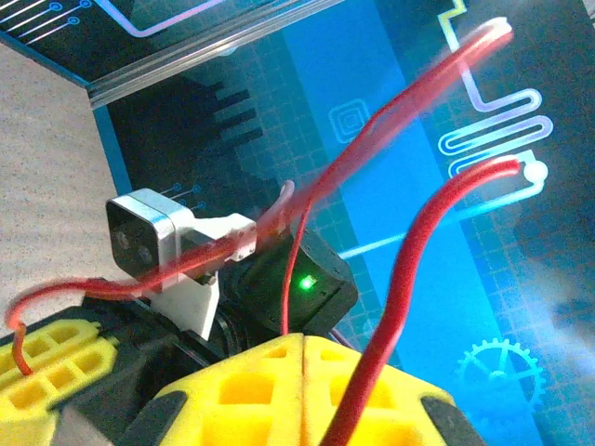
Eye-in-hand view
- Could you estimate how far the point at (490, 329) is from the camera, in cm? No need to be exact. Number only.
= 66
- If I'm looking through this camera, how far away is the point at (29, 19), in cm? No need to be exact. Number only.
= 57
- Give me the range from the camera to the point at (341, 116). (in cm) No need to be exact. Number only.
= 72
